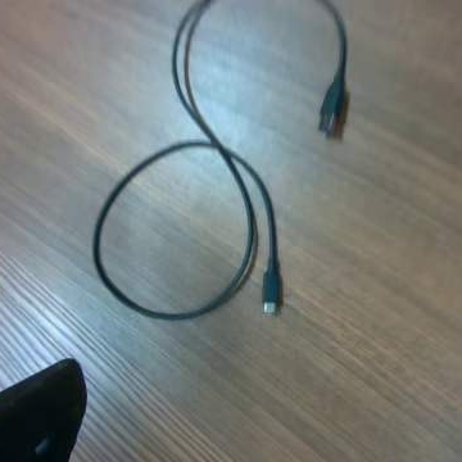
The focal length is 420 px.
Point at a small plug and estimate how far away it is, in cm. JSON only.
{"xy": [334, 98], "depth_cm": 32.0}
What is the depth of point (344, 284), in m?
0.313
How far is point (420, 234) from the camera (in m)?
0.304
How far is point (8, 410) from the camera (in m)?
0.069
